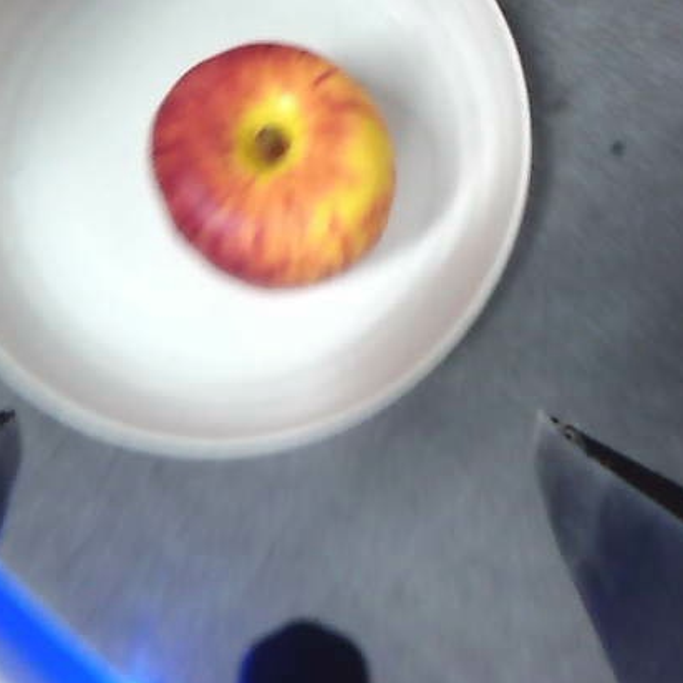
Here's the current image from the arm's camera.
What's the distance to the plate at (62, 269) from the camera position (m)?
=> 0.266
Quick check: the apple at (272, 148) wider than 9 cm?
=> no
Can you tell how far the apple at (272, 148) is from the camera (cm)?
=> 19.9
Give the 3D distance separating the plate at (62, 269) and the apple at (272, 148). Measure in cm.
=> 10.7
